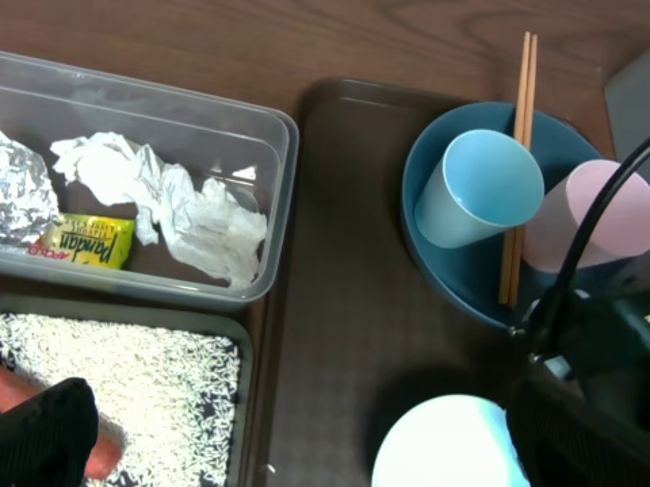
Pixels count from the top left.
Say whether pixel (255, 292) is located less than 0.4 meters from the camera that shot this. yes
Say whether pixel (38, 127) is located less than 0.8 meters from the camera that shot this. yes
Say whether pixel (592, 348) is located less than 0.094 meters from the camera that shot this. no
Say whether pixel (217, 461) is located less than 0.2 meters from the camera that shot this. no
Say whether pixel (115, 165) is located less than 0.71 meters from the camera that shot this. yes
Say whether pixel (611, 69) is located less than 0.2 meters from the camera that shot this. no
